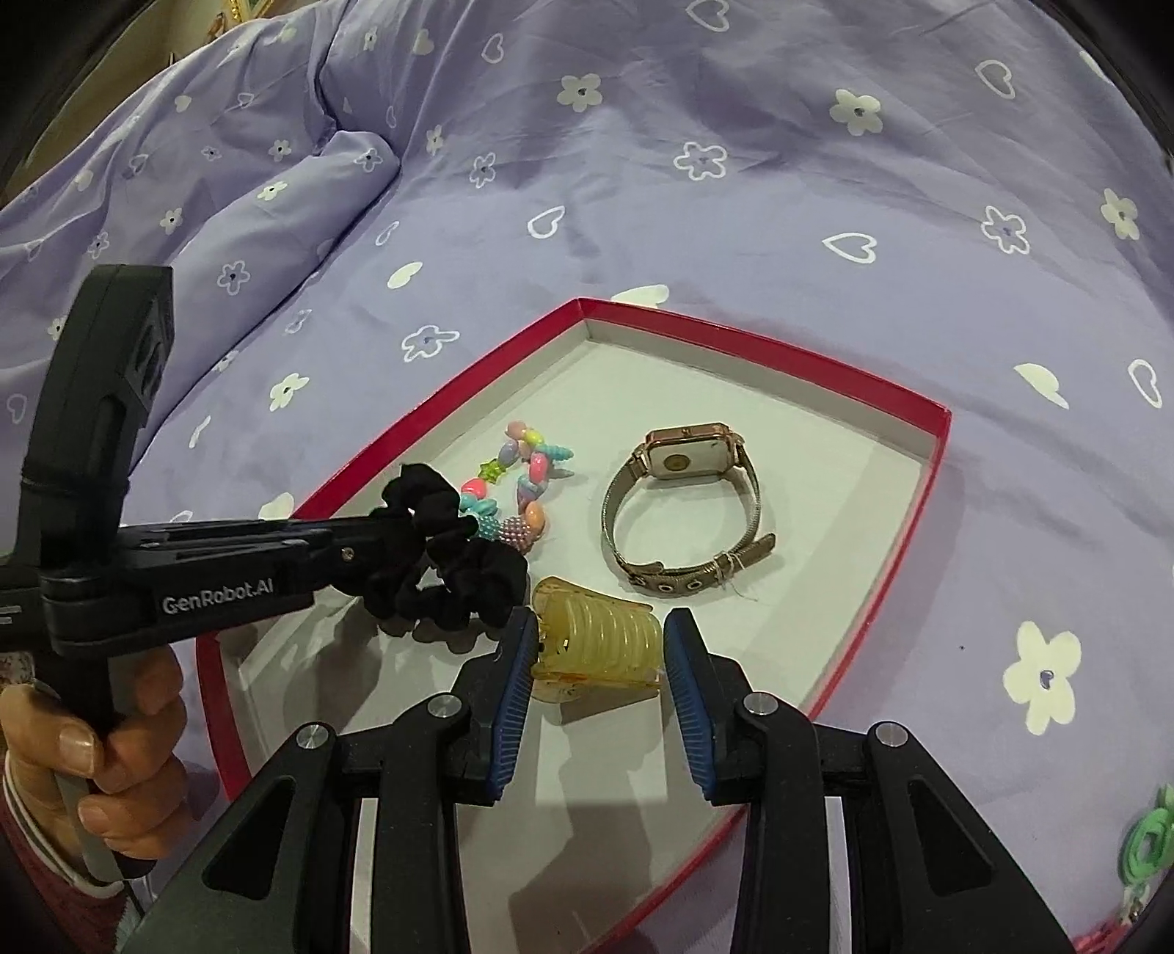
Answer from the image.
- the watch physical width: 0.063 metres.
